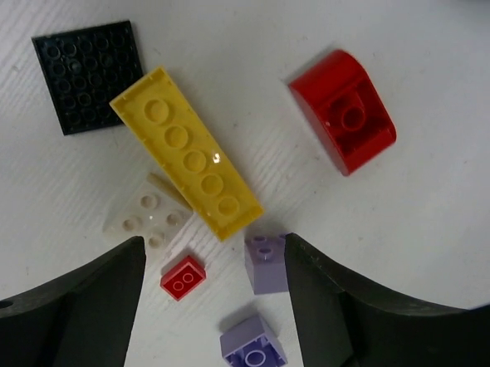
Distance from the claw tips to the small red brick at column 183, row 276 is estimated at 59 mm.
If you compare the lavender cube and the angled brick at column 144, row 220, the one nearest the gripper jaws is the angled brick.
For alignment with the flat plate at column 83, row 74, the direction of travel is left.
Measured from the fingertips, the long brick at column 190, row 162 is 50 mm away.
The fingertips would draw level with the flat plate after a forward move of 73 mm.
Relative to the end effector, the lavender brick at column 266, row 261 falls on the right.
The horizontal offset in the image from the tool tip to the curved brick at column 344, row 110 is 65 mm to the right.
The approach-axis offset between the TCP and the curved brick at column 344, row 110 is 60 mm.
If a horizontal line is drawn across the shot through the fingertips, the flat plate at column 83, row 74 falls above it.
